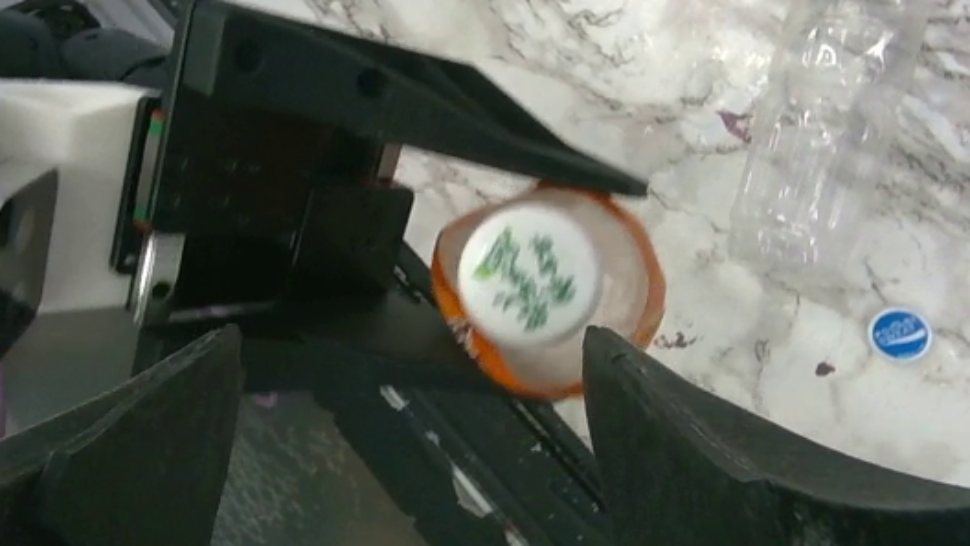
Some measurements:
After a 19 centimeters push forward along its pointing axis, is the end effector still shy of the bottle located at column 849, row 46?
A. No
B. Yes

B

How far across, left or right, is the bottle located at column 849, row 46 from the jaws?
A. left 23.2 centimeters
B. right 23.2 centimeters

B

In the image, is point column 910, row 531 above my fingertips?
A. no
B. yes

A

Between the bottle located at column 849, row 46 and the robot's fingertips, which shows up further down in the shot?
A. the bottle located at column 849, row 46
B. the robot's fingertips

B

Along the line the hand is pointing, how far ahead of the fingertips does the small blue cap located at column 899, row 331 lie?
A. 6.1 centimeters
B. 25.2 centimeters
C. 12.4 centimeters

C

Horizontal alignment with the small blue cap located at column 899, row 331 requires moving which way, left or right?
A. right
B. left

A

